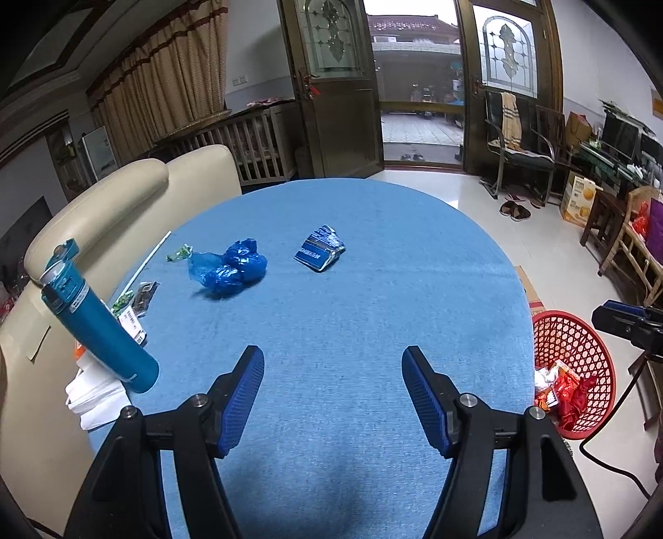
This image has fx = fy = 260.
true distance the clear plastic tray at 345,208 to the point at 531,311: Clear plastic tray not visible.
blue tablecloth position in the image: 351,332
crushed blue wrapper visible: Yes.
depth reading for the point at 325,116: 161 centimetres.
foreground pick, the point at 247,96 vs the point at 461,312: The point at 461,312.
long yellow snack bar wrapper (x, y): Not in frame.
